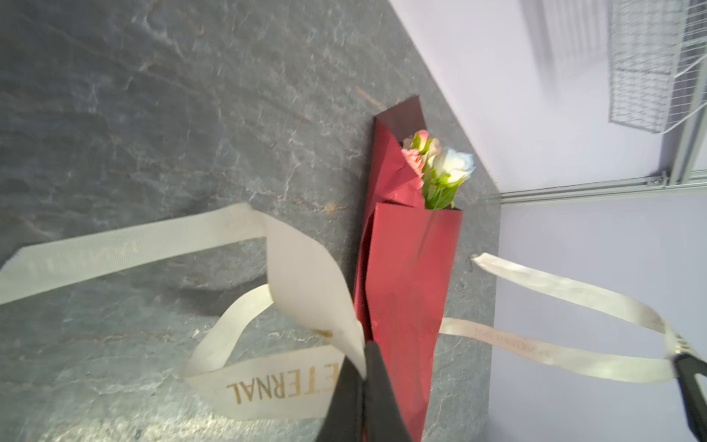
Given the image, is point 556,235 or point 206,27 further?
point 556,235

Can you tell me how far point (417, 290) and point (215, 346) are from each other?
26.2cm

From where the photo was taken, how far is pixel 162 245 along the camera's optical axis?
0.187 m

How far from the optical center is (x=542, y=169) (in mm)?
746

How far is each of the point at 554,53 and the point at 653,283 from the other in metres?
0.584

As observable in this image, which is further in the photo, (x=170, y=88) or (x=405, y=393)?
(x=405, y=393)

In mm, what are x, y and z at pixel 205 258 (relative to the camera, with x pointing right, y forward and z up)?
(-127, 207, -32)

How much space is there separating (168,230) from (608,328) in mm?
926

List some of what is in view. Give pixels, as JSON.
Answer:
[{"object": "cream ribbon", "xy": [282, 385]}]

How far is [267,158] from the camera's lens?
25.1 cm

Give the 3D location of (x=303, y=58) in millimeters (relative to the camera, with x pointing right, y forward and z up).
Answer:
(-63, 289, 172)

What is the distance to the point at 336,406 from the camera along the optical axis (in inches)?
2.54

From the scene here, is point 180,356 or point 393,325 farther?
point 393,325

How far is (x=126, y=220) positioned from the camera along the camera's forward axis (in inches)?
6.83

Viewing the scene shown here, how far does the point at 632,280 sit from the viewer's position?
633 mm

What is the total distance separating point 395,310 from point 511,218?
730 mm

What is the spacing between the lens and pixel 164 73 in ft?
0.634

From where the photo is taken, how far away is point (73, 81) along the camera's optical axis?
6.26 inches
